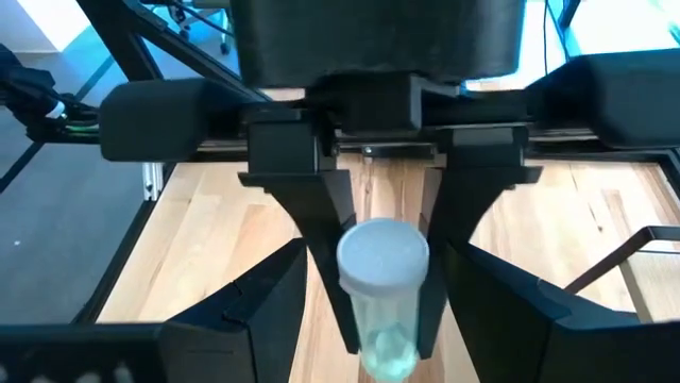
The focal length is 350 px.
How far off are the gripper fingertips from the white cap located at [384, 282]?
0.016 m
